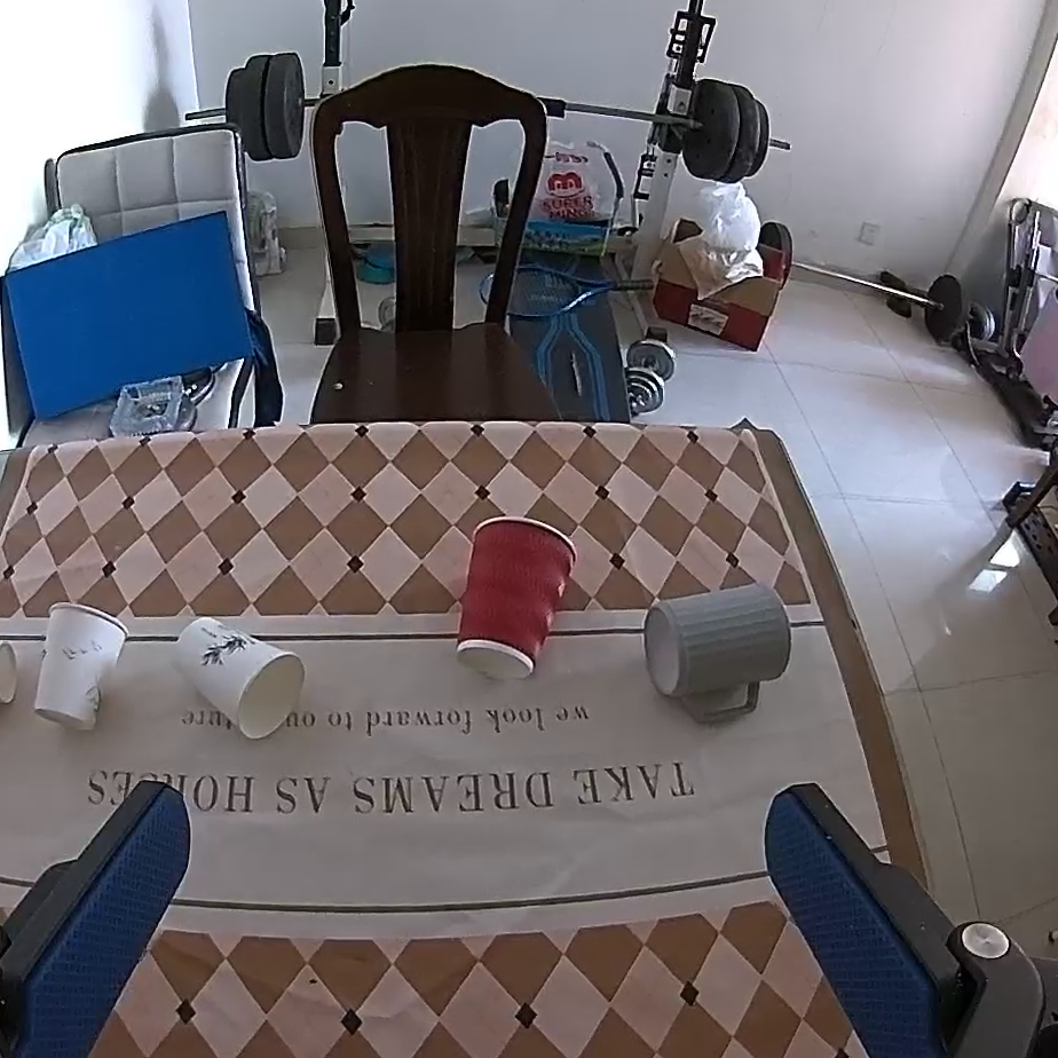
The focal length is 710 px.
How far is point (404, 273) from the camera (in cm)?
131.2
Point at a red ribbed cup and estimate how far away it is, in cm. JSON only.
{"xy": [513, 592], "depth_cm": 56.4}
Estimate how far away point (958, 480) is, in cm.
191.8
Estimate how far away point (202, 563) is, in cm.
64.4
